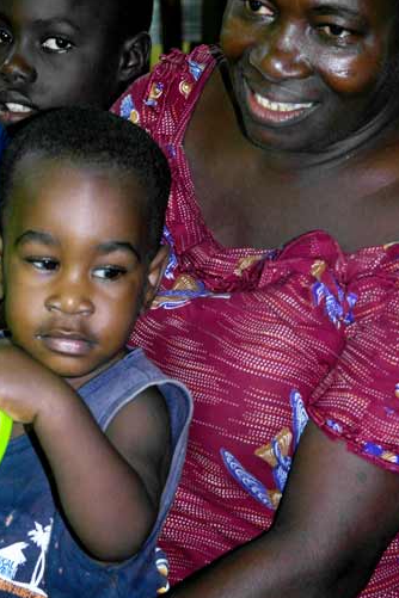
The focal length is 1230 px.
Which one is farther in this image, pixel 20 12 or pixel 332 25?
pixel 20 12

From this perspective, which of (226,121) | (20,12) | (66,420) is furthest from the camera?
(20,12)

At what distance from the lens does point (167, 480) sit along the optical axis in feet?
4.07

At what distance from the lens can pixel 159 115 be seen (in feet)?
4.68

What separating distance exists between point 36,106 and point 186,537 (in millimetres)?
694

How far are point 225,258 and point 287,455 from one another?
227mm

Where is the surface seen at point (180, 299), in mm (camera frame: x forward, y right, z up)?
(1294, -20, 0)

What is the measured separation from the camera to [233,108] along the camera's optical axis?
1409 mm

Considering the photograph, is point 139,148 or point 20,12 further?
point 20,12

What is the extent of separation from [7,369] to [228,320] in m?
0.24

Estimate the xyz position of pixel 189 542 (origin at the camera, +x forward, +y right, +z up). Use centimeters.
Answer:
(129, -1, -25)

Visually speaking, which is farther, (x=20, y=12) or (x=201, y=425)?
(x=20, y=12)

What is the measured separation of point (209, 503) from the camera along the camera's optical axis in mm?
1274

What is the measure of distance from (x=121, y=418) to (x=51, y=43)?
722 millimetres

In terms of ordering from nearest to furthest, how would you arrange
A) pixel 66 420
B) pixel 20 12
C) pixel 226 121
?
pixel 66 420
pixel 226 121
pixel 20 12

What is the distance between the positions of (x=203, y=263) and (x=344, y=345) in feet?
0.66

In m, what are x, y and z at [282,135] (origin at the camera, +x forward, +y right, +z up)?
(1.23, 0.08, 0.16)

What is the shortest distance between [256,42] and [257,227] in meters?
0.22

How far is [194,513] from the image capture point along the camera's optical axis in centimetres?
129

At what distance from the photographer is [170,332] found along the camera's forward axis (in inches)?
50.7

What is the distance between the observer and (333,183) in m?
1.30

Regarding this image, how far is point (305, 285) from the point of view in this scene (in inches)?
47.2

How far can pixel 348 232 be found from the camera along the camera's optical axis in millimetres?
1263
